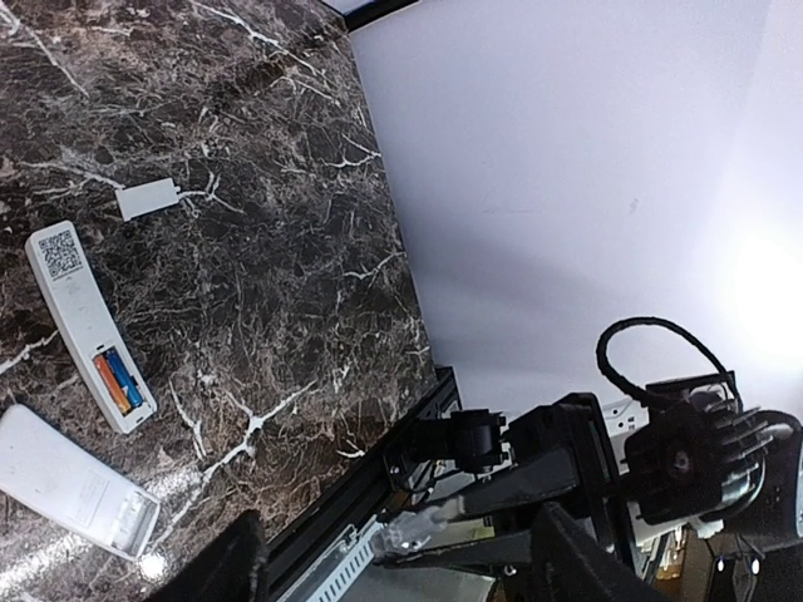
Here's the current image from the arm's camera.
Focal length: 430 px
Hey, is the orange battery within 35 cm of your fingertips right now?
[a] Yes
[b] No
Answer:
a
